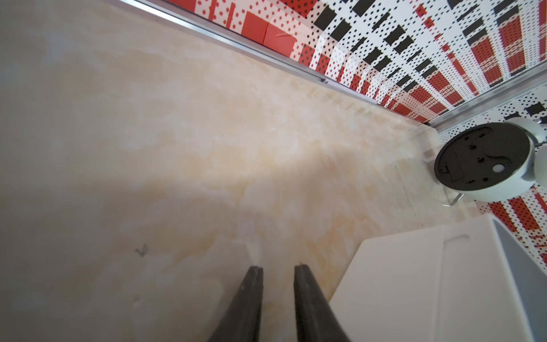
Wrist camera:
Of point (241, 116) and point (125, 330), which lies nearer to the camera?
point (125, 330)

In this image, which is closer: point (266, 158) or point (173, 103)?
point (173, 103)

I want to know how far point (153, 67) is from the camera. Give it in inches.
4.5

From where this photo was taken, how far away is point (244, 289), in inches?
3.0

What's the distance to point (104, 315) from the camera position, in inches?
2.6

